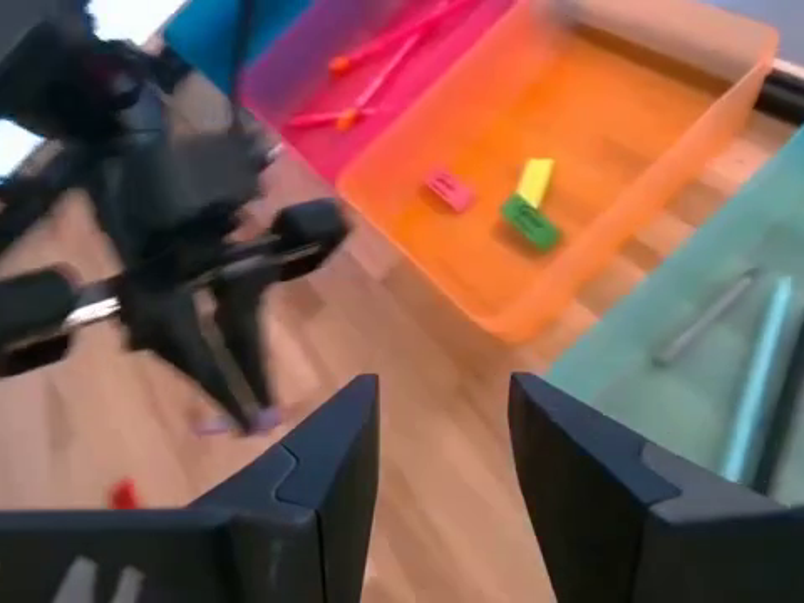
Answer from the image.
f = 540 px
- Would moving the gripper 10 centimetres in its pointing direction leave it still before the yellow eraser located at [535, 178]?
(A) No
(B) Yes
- (B)
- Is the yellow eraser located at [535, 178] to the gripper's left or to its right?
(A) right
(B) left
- (A)
